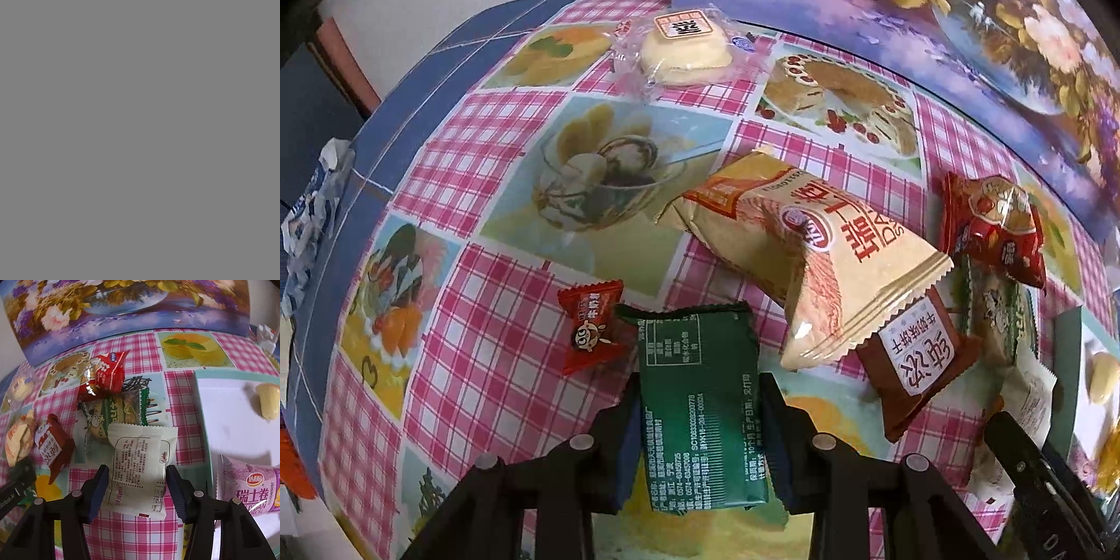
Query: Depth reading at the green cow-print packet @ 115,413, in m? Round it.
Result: 0.14 m.
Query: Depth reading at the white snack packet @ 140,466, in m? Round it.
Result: 0.10 m.
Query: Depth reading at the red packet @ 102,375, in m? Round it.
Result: 0.13 m.
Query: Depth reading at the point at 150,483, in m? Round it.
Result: 0.09 m.
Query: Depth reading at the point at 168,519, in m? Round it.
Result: 0.10 m.
